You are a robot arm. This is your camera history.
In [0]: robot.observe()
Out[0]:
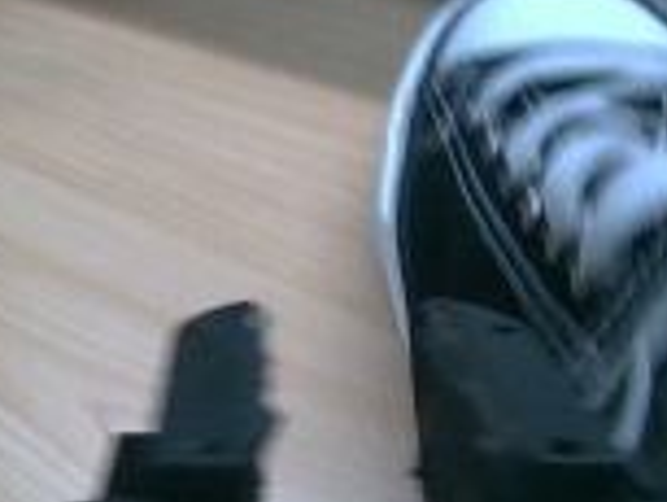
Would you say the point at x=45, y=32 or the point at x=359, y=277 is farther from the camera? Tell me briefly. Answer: It would be the point at x=45, y=32.
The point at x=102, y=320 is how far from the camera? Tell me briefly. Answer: I'd say 238 millimeters.
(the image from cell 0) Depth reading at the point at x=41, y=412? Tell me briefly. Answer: Roughly 219 millimeters from the viewpoint.
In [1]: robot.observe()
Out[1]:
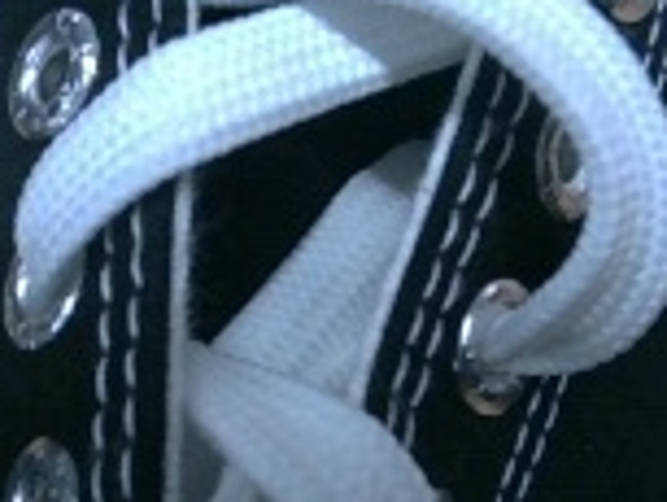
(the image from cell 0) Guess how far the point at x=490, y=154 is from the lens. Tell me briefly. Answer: Approximately 189 millimeters.
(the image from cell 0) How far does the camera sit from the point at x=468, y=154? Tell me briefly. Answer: It's roughly 193 millimeters from the lens.
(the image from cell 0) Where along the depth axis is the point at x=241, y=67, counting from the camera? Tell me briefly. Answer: Estimated at 315 millimeters.
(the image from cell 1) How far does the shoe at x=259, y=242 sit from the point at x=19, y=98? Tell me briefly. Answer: I get 20 millimeters.
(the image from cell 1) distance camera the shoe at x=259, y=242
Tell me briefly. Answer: Approximately 72 millimeters.
